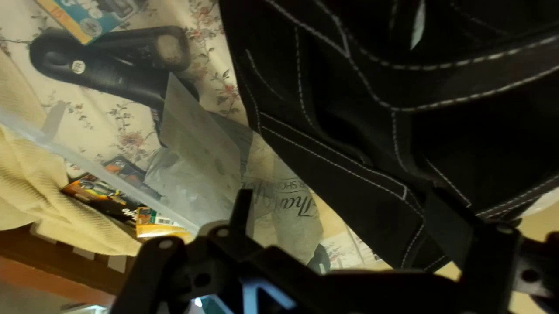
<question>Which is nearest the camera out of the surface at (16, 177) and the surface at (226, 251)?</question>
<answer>The surface at (226, 251).</answer>
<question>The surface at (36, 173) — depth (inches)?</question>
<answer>19.7 inches.</answer>
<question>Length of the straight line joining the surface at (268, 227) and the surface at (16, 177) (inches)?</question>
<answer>15.1 inches.</answer>
